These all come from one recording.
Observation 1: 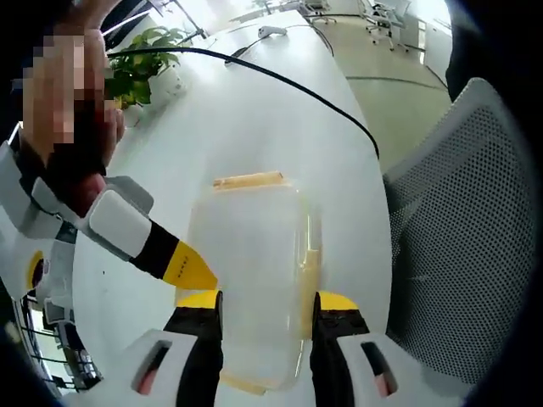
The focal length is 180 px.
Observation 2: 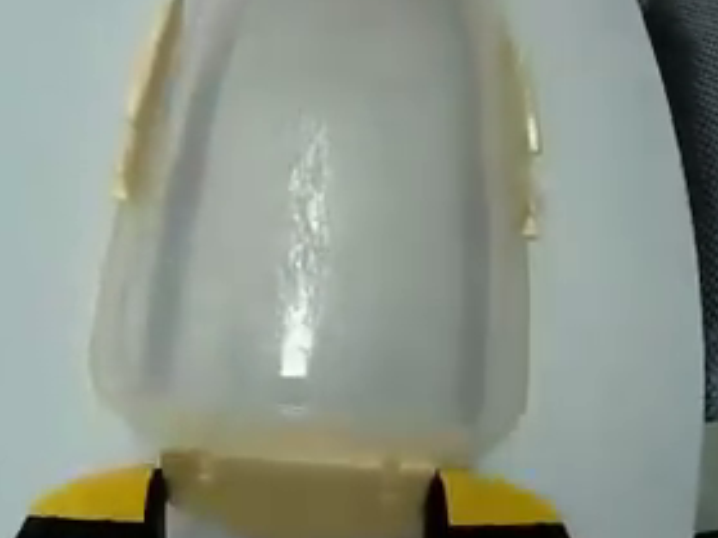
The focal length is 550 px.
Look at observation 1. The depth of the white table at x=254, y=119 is 0.299 m.
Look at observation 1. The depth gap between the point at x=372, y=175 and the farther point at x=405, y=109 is 0.865 m.
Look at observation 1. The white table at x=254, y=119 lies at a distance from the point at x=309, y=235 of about 0.229 m.
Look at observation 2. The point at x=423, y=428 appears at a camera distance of 0.146 m.
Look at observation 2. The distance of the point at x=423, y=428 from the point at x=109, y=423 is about 0.100 m.
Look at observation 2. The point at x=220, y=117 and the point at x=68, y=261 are 0.075 m apart.
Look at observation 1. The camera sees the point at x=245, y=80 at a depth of 0.375 m.
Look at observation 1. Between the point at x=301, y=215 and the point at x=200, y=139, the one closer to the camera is the point at x=301, y=215.
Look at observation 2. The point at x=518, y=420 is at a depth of 0.170 m.
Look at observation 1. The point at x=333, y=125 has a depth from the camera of 0.241 m.
